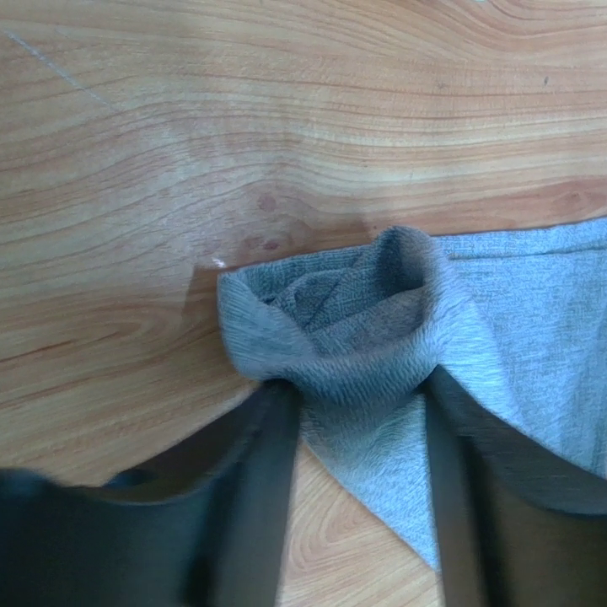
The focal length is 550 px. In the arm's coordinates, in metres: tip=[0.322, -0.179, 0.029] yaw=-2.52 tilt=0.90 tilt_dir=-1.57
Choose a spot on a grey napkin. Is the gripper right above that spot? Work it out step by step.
Grey napkin: pixel (494, 304)
Going straight down, the gripper lands at: (362, 378)
Gap right in the image ≈ 0.074 m
Gap up in the image ≈ 0.011 m
Image right, in the arm's axes = (cos(yaw), sin(yaw)) = (cos(-2.52), sin(-2.52)) = (-0.813, -0.582)
Image up, in the arm's axes = (-sin(yaw), cos(yaw)) = (0.582, -0.813)
Move = gap right × image right + gap up × image up = 0.074 × (-0.813, -0.582) + 0.011 × (0.582, -0.813) = (-0.054, -0.052) m
New position = tip + move = (0.322, -0.179) + (-0.054, -0.052) = (0.268, -0.231) m
Length of the move = √((-0.054)² + (-0.052)²) = 0.075 m
Lined up (within 0.02 m)? 0.075 ≥ 0.02, so no
